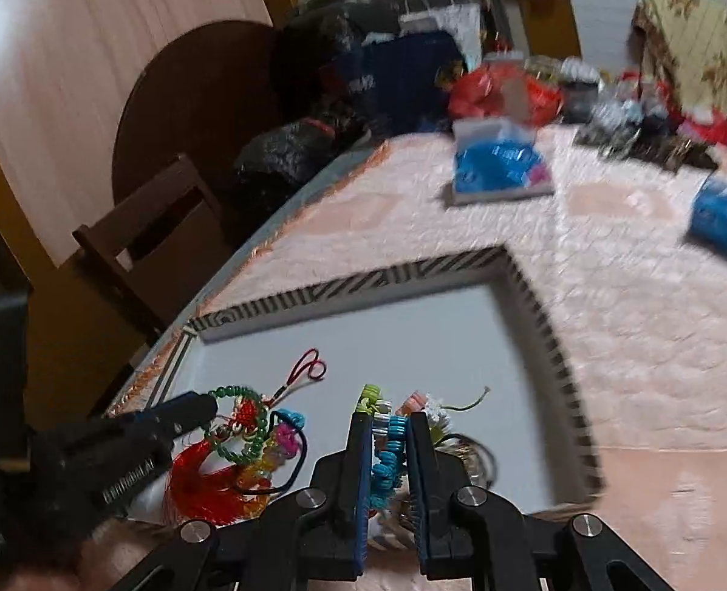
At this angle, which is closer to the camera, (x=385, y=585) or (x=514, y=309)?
(x=385, y=585)

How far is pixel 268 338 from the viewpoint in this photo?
0.363 m

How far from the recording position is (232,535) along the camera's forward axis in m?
0.067

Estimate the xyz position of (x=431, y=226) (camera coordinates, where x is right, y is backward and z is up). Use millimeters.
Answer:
(83, -450, 86)

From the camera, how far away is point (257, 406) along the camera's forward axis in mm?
282

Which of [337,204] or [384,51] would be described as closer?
[337,204]

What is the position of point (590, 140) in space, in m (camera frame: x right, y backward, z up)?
(0.397, -0.538, 0.288)

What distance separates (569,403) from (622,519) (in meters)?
0.077

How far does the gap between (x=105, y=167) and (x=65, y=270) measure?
38.4 centimetres

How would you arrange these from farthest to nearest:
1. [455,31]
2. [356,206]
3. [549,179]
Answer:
[455,31]
[356,206]
[549,179]

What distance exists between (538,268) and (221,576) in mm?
344

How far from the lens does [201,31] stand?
3.243 feet

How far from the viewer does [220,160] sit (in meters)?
1.101

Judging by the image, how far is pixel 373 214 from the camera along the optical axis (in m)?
0.524

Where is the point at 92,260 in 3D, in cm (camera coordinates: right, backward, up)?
(-56.6, -63.3, 8.7)

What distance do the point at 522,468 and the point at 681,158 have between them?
0.558 meters

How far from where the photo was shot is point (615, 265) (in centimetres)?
29.6

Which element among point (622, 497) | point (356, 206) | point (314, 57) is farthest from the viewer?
point (314, 57)

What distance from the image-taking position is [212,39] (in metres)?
1.023

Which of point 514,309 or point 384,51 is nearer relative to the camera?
point 514,309

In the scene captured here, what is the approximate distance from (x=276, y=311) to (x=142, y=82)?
1.015 metres

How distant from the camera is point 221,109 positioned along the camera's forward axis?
42.78 inches

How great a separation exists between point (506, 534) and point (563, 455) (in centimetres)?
15.5
